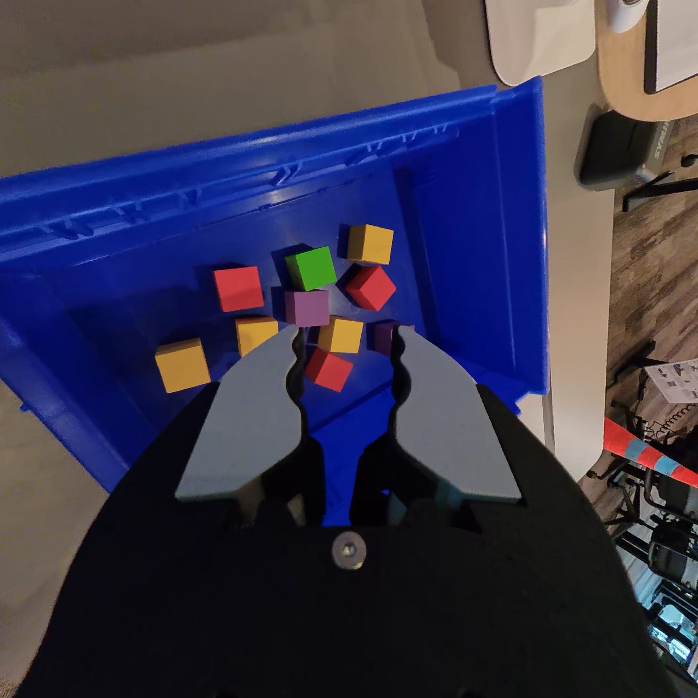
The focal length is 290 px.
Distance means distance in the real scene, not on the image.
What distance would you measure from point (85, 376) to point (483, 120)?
0.909ft

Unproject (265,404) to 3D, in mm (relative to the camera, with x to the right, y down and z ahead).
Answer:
(-24, 16, 84)

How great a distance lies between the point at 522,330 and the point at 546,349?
2.2cm

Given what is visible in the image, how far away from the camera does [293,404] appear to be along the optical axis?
0.084 metres

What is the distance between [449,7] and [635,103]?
15.6 cm

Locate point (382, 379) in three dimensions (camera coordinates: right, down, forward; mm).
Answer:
(33, 30, 287)

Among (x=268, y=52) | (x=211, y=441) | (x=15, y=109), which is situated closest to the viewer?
(x=211, y=441)

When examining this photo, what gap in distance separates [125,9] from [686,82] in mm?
328

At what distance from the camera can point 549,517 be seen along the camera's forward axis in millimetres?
59

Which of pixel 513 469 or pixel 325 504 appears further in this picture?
pixel 325 504

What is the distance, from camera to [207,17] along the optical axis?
0.545 ft

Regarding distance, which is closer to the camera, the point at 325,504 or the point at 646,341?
the point at 325,504

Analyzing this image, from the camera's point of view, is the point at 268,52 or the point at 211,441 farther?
the point at 268,52

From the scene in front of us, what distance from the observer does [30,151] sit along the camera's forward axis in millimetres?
147

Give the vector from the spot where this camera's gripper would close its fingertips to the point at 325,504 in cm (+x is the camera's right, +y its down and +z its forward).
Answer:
(-1.6, 11.7, 6.0)

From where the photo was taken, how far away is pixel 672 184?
169.1cm

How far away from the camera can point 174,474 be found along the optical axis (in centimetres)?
6.5

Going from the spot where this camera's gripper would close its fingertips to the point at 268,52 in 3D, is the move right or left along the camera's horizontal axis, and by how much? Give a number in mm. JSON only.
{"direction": "left", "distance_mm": 50}

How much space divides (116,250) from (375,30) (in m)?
0.232

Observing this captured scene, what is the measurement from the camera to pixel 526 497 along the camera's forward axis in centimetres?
6.2

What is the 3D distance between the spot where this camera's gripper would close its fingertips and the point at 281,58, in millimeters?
187

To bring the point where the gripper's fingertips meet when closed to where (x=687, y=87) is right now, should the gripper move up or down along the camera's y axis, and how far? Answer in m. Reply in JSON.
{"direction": "up", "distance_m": 0.156}

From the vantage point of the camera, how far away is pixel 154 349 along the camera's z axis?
0.191 m

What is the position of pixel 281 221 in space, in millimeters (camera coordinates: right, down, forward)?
(-48, -91, 208)

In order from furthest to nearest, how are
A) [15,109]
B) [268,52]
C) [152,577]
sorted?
[268,52] → [15,109] → [152,577]

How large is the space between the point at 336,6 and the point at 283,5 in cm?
3.8

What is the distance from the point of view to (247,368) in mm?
99
